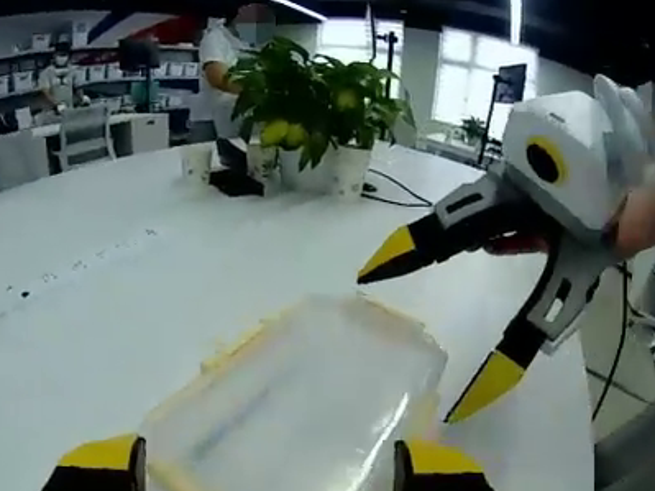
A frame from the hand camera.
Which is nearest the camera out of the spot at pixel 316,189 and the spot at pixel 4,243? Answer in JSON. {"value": "spot at pixel 4,243"}
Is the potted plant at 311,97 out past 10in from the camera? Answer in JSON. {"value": true}
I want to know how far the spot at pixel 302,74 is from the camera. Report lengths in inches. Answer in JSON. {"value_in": 23.3}
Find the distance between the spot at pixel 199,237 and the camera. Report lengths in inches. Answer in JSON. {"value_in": 18.3}
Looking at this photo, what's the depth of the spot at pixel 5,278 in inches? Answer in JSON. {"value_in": 11.6}
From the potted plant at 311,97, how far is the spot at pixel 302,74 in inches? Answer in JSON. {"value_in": 1.9}
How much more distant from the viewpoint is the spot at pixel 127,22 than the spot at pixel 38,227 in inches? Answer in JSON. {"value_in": 145.7}
